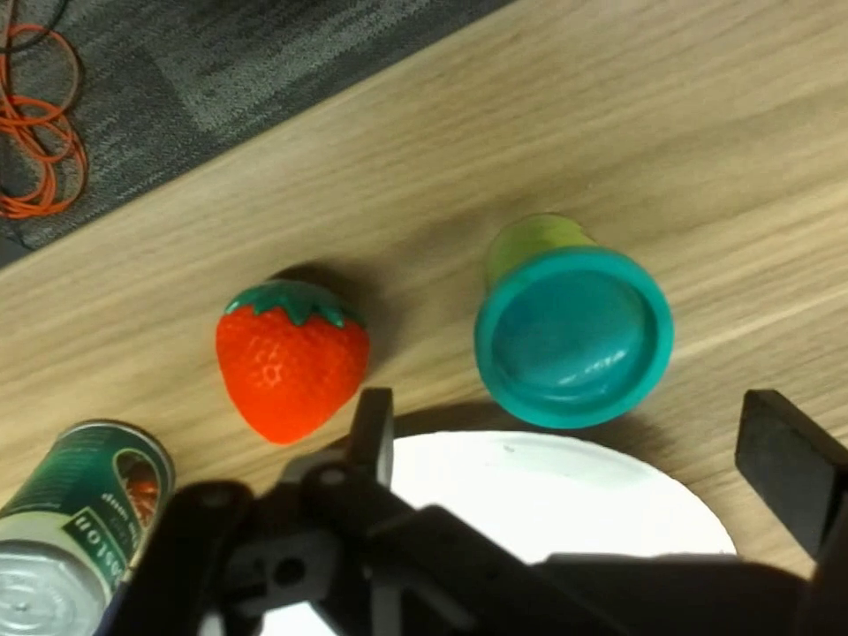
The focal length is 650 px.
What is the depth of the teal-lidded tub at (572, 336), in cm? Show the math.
Actual size ≈ 5.1 cm
Opposite edges: (506, 411), (615, 252)
Apparent size = √((615 - 506)² + (411 - 252)²) = 193 px
Distance = focal length × actual size / apparent size = 650 × 5.1 / 193 = 17.2 cm
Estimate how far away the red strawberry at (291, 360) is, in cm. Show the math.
Actual size ≈ 4.5 cm
Opposite edges: (233, 300), (338, 408)
Apparent size = √((338 - 233)² + (408 - 300)²) = 151 px
Distance = focal length × actual size / apparent size = 650 × 4.5 / 151 = 19.4 cm
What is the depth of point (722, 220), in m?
0.210
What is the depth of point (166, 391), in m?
0.233
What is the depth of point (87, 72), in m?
1.183
